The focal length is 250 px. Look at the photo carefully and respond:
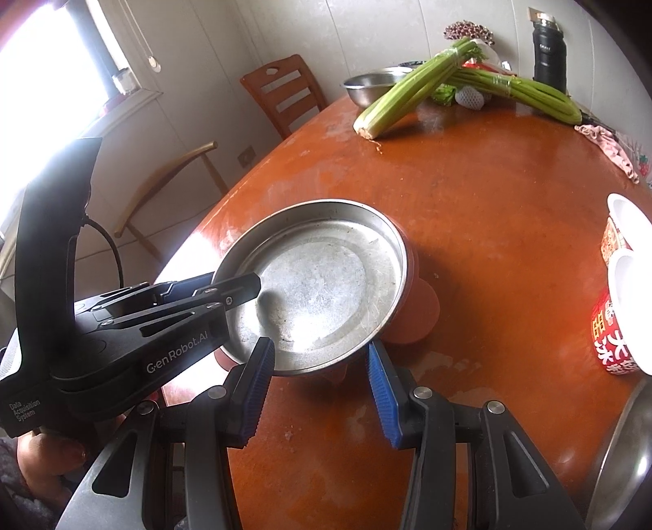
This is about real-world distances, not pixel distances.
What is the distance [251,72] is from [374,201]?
0.96 m

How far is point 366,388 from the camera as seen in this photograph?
159mm

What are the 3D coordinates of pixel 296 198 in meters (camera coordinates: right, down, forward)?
(-0.032, -0.102, 0.306)

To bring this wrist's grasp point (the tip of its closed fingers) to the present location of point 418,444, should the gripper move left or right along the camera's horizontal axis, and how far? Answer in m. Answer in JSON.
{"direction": "right", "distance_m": 0.030}

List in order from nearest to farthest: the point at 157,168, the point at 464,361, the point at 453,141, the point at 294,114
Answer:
1. the point at 464,361
2. the point at 453,141
3. the point at 157,168
4. the point at 294,114

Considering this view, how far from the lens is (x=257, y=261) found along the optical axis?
202mm

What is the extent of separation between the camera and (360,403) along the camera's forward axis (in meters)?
0.15

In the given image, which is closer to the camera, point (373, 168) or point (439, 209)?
point (439, 209)

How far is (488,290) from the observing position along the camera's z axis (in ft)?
0.56

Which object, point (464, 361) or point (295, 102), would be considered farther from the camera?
point (295, 102)

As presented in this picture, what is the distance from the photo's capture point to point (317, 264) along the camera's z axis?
0.18 m

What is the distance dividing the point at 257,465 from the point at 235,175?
1241mm

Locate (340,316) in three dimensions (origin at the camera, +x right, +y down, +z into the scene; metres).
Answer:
(0.011, 0.023, 0.151)

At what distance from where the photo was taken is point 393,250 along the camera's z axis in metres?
0.16

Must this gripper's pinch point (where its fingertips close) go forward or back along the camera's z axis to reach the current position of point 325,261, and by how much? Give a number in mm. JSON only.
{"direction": "forward", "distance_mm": 51}

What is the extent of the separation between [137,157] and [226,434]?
1017 millimetres

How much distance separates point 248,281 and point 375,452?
0.14 m

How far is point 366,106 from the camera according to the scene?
0.42 m

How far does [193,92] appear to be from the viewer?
754mm

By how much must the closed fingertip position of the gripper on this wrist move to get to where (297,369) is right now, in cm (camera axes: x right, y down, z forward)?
(-1.4, 1.3, 0.3)

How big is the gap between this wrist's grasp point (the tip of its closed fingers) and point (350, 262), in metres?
0.07

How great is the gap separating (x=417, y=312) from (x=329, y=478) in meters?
0.12

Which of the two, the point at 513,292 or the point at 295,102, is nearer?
the point at 513,292

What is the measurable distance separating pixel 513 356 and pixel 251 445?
0.20 meters

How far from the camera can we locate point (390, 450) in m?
0.13

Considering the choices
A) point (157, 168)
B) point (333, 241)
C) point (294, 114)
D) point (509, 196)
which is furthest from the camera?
point (294, 114)

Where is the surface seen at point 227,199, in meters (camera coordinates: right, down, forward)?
(-0.147, -0.125, 0.362)
